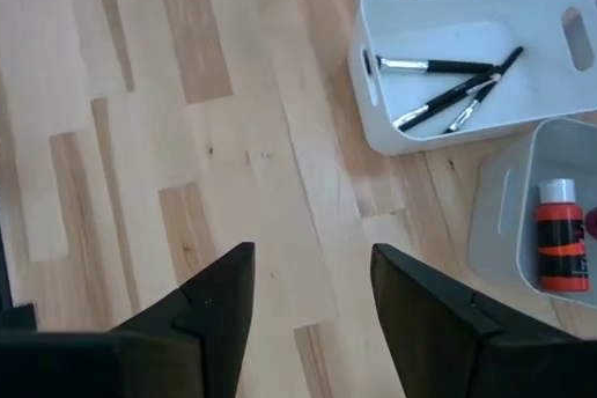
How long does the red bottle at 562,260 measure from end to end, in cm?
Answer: 9.8 centimetres
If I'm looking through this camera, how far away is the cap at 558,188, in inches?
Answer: 13.3 inches
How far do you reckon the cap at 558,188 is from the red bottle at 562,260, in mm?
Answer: 65 millimetres
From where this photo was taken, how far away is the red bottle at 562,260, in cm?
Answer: 32.4 centimetres
